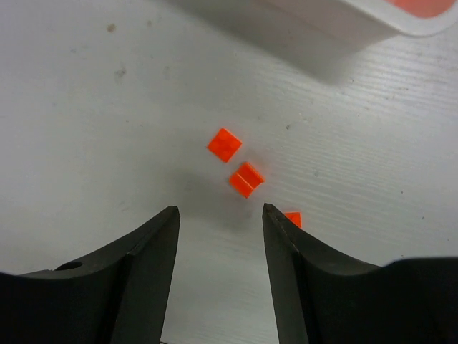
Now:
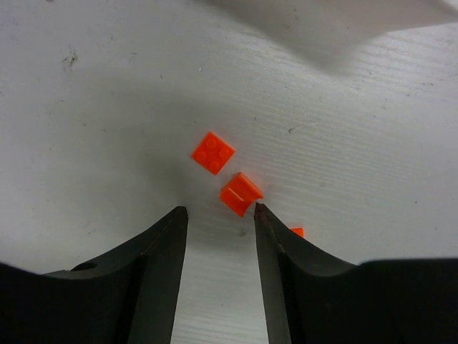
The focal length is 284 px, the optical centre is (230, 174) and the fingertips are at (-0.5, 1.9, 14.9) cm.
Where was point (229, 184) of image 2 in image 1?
[237, 170]
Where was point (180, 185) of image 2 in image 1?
[197, 171]
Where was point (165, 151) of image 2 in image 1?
[187, 142]
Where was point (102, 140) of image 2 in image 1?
[140, 133]
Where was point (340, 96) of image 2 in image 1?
[329, 99]
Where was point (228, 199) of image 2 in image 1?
[236, 183]
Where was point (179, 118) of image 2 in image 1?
[199, 116]
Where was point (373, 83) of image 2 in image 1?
[356, 88]
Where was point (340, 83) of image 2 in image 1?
[328, 88]
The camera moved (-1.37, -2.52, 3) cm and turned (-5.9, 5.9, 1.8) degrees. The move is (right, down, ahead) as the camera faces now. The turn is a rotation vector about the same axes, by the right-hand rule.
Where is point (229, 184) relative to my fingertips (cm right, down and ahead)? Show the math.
Match in image 1: (237, 170)
Lens distortion: small
Corrected for the turn = (237, 170) rotated by (5.9, -5.9, -1.8) degrees = (207, 141)
Parallax in y = 141 - 184 = -43 px
Pixels from centre = 141 - 174 = -33 px
Depth = (focal length * move down - pixels from centre * move ahead) / parallax = (284 * (-2.52) - (-33) * 3) / (-43) = (-715.68 - (-99)) / (-43) = -616.68 / (-43) = 14.3 cm
Right of the camera = (x - centre x) * depth / focal length = (229 - 230) * 14.3 / 284 = -0.1 cm
Down from the camera = (y - centre y) * depth / focal length = (184 - 174) * 14.3 / 284 = 0.5 cm
Offset = (right, down, depth) - fingertips = (-0.1, 0.5, 14.3) - (-0.5, 1.9, 14.9) = (0.4, -1.4, -0.6) cm
Is that point where the fingertips would close? maybe
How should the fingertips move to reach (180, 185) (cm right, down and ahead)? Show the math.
Match in image 1: (197, 171)
Lens distortion: small
Corrected for the turn = (197, 171) rotated by (5.9, -5.9, -1.8) degrees = (166, 143)
Parallax in y = 143 - 185 = -42 px
Pixels from centre = 143 - 174 = -31 px
Depth = (focal length * move down - pixels from centre * move ahead) / parallax = (284 * (-2.52) - (-31) * 3) / (-42) = (-715.68 - (-93)) / (-42) = -622.68 / (-42) = 14.8 cm
Right of the camera = (x - centre x) * depth / focal length = (180 - 230) * 14.8 / 284 = -2.6 cm
Down from the camera = (y - centre y) * depth / focal length = (185 - 174) * 14.8 / 284 = 0.6 cm
Offset = (right, down, depth) - fingertips = (-2.6, 0.6, 14.8) - (-0.5, 1.9, 14.9) = (-2.1, -1.3, -0.1) cm
Is that point where the fingertips would close? maybe
